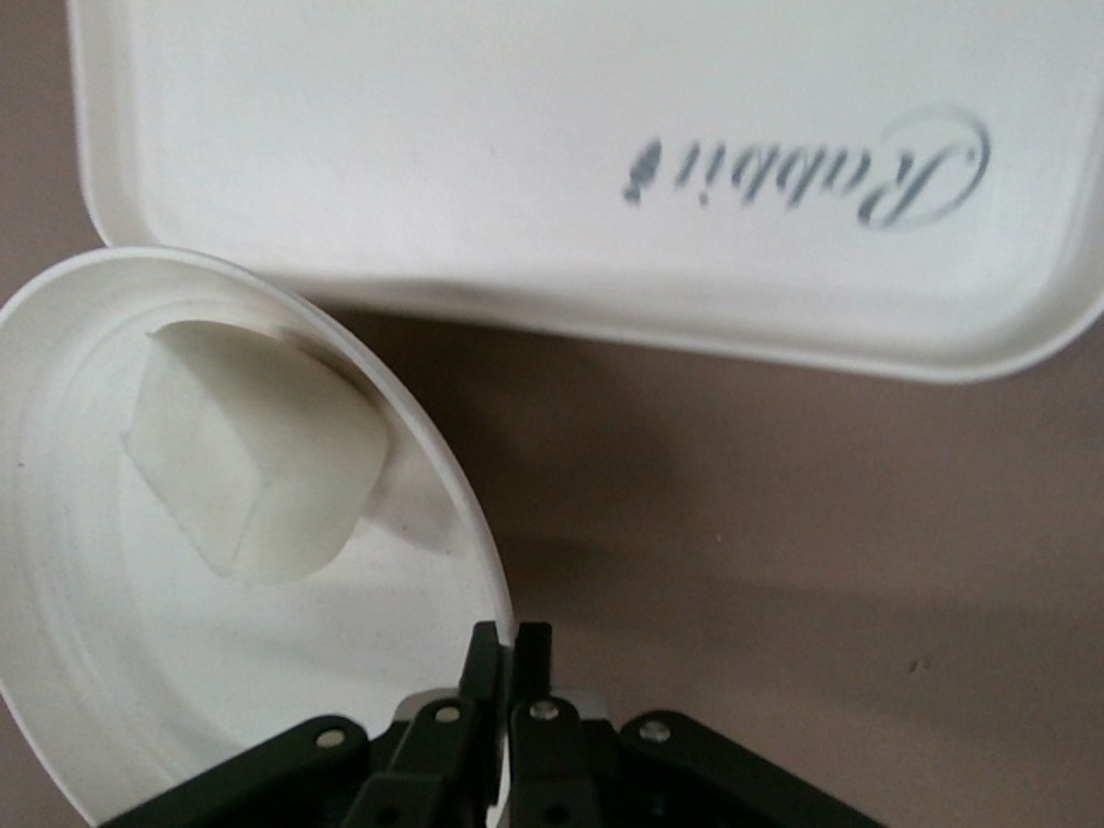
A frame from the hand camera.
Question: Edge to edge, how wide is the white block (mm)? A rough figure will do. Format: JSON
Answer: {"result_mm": 59}

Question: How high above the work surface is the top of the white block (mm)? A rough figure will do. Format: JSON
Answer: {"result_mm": 77}

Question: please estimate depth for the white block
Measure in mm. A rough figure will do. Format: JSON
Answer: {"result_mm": 149}

